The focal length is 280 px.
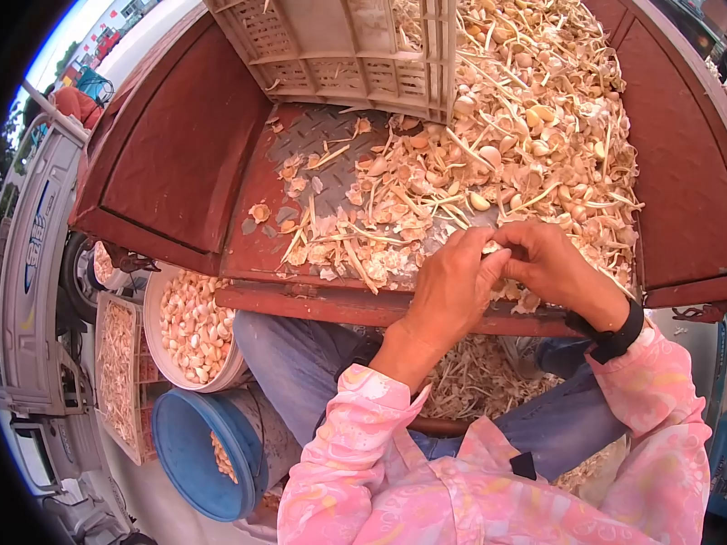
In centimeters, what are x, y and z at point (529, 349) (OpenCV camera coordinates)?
(39.6, 18.9, 56.9)

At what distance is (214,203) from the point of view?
0.334 metres

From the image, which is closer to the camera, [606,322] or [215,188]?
[606,322]

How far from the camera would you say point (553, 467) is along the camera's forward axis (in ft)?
0.787

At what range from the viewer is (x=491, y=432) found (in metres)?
0.321

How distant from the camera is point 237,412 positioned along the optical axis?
1.561 feet

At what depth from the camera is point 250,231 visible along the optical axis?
36.9cm

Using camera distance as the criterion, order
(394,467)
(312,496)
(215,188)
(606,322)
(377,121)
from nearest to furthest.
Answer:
(606,322) < (312,496) < (394,467) < (215,188) < (377,121)

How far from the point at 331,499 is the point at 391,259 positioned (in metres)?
0.266

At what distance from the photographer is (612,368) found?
0.180m

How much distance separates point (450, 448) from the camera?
327 millimetres

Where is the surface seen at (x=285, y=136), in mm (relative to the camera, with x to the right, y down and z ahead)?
(-129, -215, 395)

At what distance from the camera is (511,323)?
302 millimetres

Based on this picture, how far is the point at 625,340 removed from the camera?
160 millimetres

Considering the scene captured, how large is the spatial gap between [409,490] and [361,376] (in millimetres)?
131

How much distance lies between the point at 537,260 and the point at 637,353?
0.141m

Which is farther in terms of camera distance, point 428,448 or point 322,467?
point 428,448

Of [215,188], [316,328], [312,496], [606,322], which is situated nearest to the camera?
[606,322]

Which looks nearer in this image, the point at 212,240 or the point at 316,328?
the point at 212,240

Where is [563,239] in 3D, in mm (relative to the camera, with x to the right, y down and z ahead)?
(175, -31, 199)

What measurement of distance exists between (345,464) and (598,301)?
27.8 cm

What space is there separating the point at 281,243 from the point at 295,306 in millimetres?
84

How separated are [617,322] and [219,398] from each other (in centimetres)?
64.4
